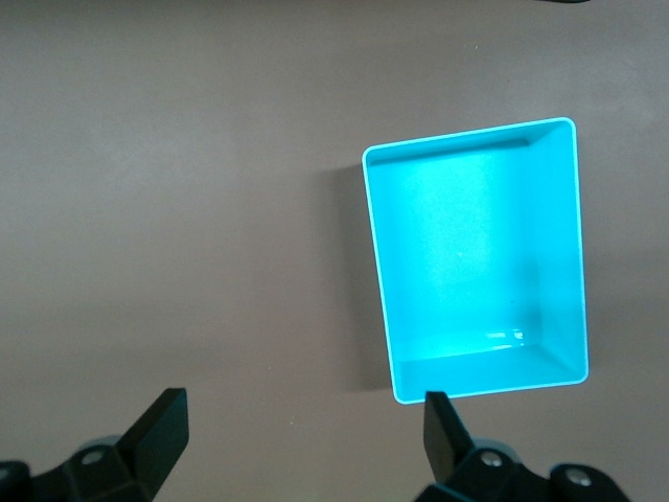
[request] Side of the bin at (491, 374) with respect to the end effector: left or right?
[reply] right
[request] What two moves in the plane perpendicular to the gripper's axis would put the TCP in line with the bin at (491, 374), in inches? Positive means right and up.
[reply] (8.6, -5.7)
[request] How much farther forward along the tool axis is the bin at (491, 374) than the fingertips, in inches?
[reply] 13.9
